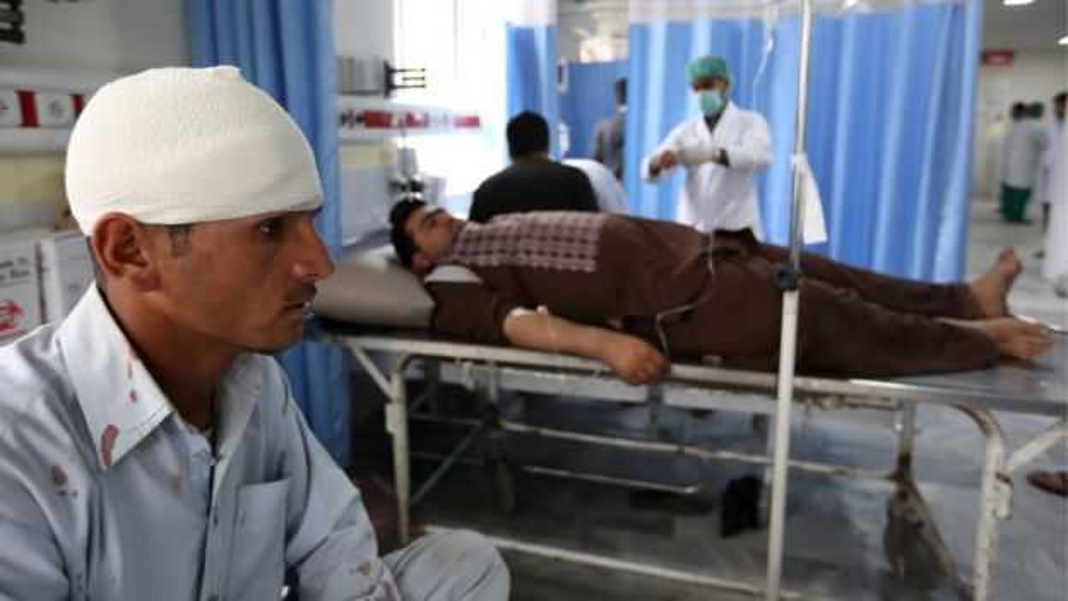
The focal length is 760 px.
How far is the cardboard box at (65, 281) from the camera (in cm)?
163.5
